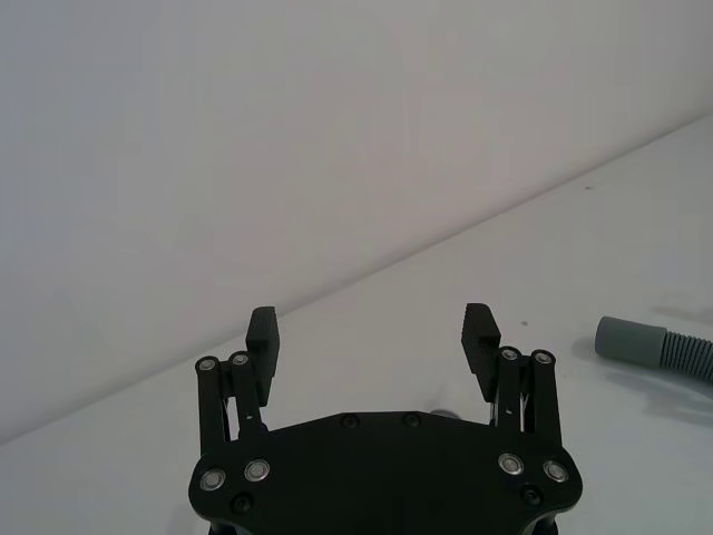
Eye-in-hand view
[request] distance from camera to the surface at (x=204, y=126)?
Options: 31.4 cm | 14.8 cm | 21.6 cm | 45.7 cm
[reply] 31.4 cm
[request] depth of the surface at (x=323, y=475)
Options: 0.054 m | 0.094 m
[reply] 0.094 m
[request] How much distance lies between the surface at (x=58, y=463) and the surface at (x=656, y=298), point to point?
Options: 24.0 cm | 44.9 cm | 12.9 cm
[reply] 44.9 cm
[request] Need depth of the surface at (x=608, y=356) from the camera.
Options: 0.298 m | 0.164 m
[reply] 0.298 m
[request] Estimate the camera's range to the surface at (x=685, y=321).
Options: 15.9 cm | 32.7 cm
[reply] 32.7 cm
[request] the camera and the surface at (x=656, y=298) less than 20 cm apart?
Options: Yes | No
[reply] No
